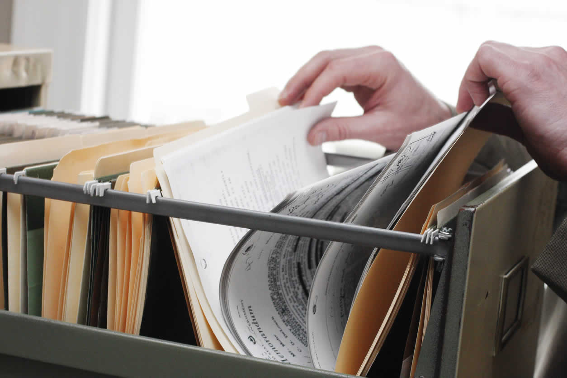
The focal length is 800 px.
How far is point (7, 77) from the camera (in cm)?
93.9
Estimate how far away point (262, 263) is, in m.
0.63
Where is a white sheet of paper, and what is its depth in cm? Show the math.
Pixel: (243, 180)
Endpoints: (192, 250), (332, 103)
Apparent size = sqrt((332 - 192)^2 + (250 - 103)^2) = 203 px
Real size ≈ 17.0 cm
Depth = focal length * real size / apparent size = 800 * 17.0 / 203 = 67.0 cm
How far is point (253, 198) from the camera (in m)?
0.68
